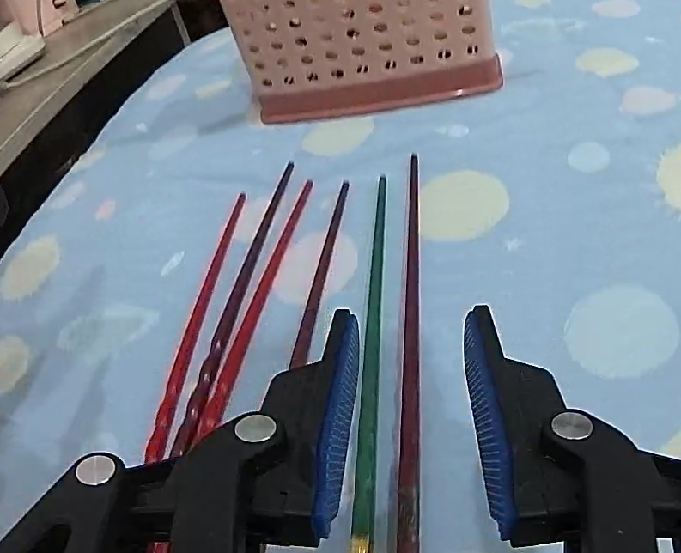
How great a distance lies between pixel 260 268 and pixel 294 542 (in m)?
0.22

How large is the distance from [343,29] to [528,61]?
5.62 inches

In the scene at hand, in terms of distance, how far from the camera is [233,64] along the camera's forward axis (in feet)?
1.66

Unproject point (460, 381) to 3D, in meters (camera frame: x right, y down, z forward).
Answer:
(0.047, 0.043, 0.209)

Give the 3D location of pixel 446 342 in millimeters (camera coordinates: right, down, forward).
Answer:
(45, 29, 223)

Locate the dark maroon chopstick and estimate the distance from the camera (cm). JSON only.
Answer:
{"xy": [410, 349], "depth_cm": 22.5}

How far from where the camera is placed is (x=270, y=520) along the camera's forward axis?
0.07 m

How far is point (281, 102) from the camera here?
0.39 meters

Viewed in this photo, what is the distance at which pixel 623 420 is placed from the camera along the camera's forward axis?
17.3 centimetres

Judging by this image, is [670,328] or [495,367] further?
[670,328]

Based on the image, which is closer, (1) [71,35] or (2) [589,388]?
(2) [589,388]

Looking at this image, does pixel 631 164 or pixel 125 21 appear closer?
pixel 631 164

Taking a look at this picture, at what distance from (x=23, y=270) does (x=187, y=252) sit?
16.2 centimetres

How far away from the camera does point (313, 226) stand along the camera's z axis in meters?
0.30

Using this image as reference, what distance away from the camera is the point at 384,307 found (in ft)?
0.81

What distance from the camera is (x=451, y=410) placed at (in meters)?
0.20

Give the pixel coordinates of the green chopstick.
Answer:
(369, 375)

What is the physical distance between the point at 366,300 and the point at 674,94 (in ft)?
0.79

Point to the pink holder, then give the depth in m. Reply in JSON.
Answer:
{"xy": [361, 6], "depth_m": 0.309}

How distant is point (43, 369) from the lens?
11.17 inches
